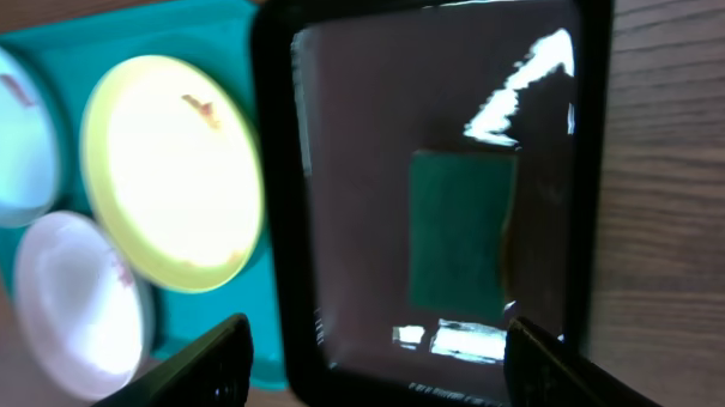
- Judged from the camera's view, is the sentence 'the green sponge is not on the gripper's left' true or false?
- True
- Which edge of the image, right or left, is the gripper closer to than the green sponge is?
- Left
